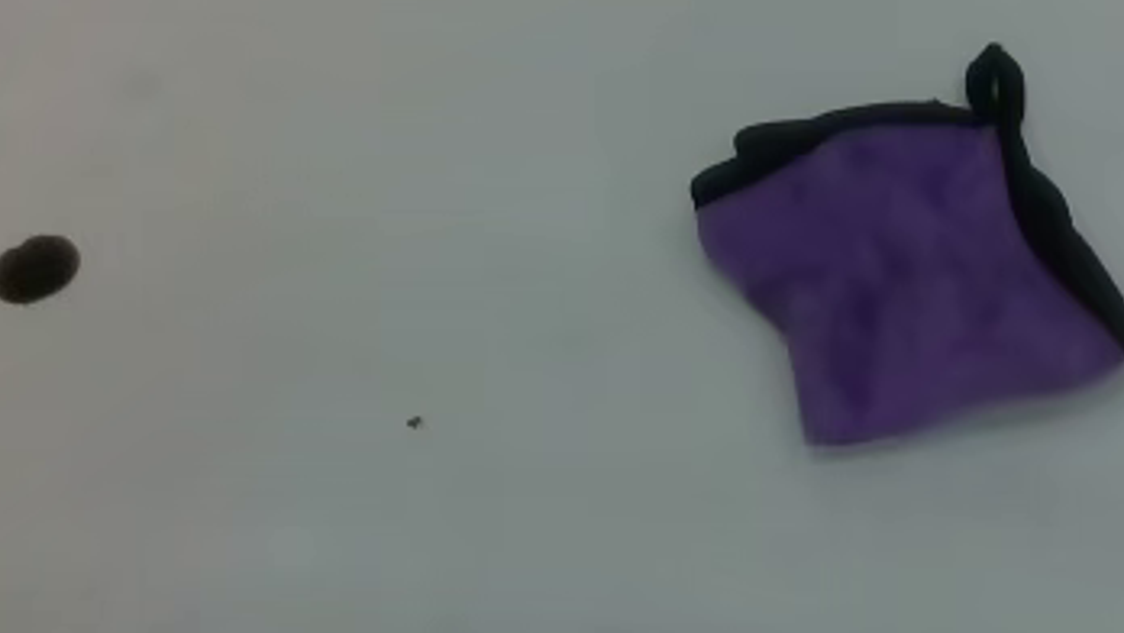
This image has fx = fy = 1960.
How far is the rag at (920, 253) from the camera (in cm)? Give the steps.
Real size ≈ 9.8 cm
Endpoints: (774, 326), (1055, 187)
Apparent size = √((1055 - 774)² + (326 - 187)²) = 313 px
Distance = focal length × real size / apparent size = 1960 × 9.8 / 313 = 61.4 cm
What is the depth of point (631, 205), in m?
0.631
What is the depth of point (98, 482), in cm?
58.8
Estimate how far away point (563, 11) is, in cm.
68.2
